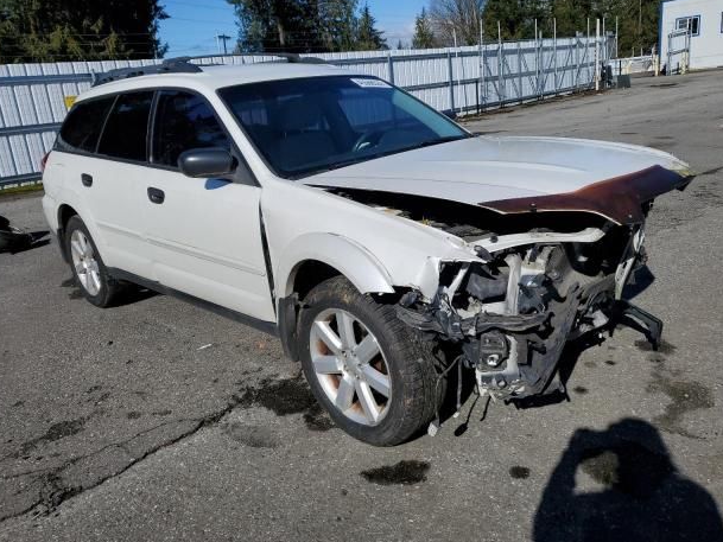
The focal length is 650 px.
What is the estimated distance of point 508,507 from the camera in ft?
8.61

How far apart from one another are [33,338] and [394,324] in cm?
340

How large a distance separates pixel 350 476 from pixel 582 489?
99cm

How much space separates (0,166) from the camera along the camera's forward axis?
12.8 metres

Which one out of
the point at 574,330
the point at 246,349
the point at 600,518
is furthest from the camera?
the point at 246,349

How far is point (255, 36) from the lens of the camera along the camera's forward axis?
133 ft

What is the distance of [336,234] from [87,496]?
64.7 inches

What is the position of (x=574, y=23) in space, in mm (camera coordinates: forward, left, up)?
(53653, -17772, 20746)

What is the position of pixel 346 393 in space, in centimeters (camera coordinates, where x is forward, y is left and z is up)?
(317, 8, -60)

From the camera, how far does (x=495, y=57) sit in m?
23.0

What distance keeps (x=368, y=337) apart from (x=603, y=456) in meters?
1.17

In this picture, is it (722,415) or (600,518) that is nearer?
(600,518)

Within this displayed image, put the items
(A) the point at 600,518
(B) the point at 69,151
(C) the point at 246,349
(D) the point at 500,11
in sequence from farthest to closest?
(D) the point at 500,11 > (B) the point at 69,151 > (C) the point at 246,349 > (A) the point at 600,518

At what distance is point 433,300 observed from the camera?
265cm

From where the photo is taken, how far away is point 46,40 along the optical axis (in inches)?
1067

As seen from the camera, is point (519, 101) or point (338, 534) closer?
point (338, 534)

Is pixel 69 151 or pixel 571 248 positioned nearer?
pixel 571 248

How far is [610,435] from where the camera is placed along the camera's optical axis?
9.92 ft

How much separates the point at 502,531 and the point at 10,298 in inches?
207

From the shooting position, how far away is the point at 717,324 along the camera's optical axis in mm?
4105

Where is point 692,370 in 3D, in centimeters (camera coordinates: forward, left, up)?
(356, -183, -55)

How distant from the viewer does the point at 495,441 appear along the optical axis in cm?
306

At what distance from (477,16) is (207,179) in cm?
5889
